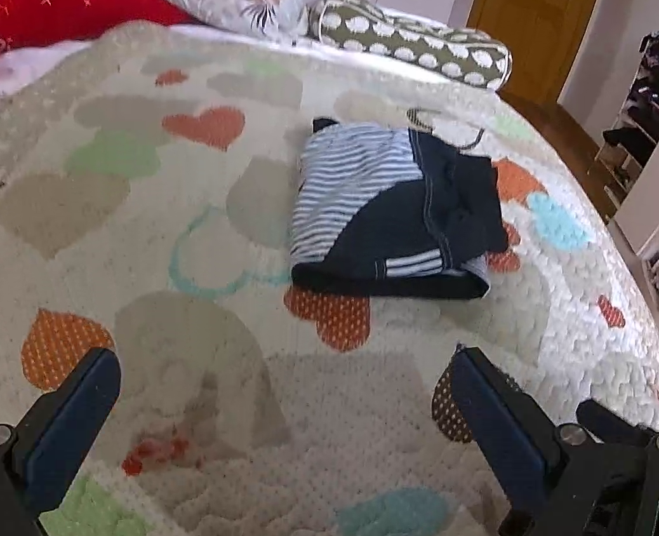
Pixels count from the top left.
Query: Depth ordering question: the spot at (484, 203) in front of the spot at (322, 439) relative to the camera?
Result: no
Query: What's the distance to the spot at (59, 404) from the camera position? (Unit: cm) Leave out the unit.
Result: 7.0
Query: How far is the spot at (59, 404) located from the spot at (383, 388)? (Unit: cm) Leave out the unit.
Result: 18.4
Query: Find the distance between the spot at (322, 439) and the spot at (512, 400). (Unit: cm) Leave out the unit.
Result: 13.3
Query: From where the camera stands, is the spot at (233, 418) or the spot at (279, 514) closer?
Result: spot at (279, 514)
